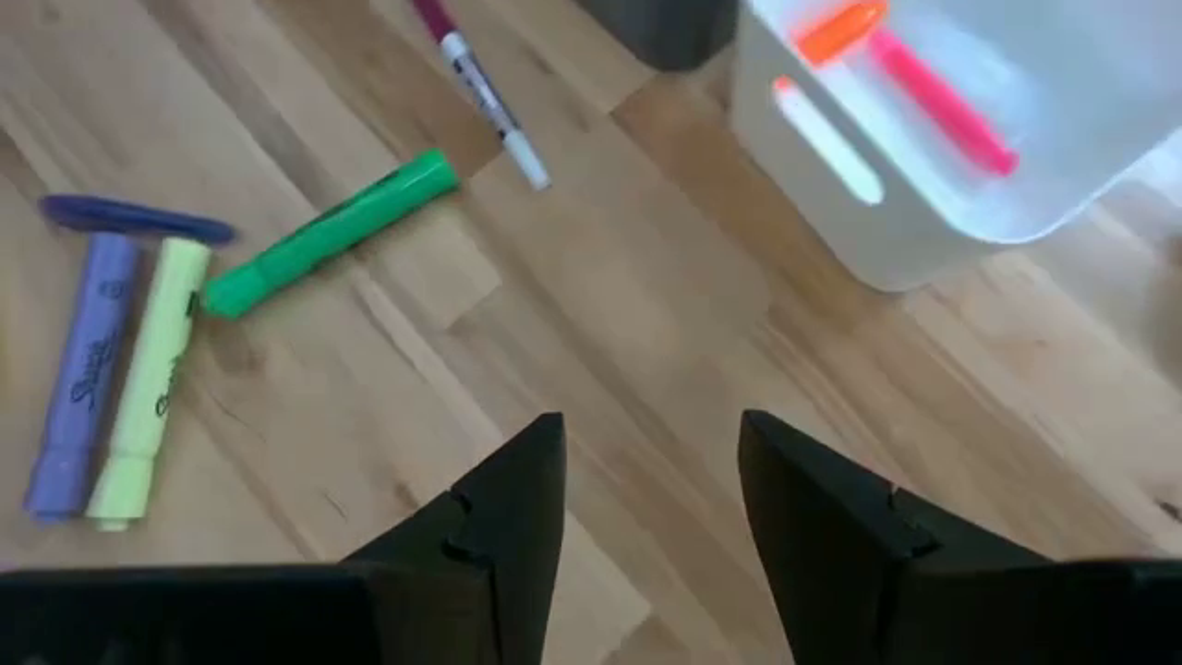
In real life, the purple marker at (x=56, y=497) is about 4.8 inches long.
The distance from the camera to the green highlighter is 10.4 inches.
